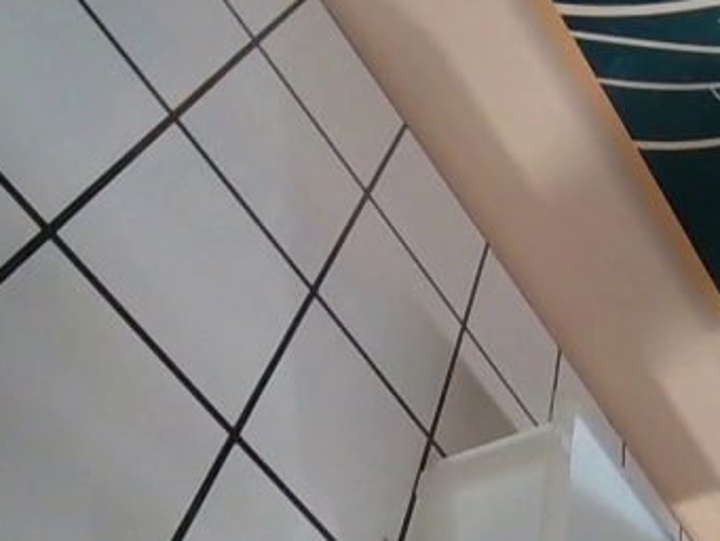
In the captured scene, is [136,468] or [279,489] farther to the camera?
[279,489]

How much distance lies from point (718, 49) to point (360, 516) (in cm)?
33.9

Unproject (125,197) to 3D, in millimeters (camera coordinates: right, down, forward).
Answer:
(-89, -27, 318)

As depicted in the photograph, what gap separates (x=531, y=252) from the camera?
0.589m

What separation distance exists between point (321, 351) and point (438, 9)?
24.7 centimetres

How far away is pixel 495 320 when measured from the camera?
1.783 ft

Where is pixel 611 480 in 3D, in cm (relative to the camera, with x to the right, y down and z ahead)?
(11.8, 9.9, 39.0)

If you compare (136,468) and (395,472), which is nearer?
(136,468)

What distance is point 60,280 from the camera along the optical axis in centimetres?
27.6

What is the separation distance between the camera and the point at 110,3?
14.19 inches

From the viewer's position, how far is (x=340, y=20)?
0.537m

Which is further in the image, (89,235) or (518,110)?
(518,110)

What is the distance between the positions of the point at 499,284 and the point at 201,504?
1.088 ft

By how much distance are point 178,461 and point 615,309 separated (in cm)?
39.8

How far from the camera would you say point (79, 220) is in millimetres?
294

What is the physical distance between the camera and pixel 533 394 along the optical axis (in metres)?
0.543

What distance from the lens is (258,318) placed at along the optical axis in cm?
35.1

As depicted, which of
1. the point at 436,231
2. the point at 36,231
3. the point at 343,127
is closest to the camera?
the point at 36,231

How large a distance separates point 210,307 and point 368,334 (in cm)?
10.8

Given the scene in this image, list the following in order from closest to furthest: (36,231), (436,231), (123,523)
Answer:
(123,523)
(36,231)
(436,231)

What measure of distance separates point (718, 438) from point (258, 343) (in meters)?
0.435

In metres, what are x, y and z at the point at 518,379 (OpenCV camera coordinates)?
(0.101, 0.070, 0.534)

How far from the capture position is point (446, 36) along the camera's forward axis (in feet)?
1.732
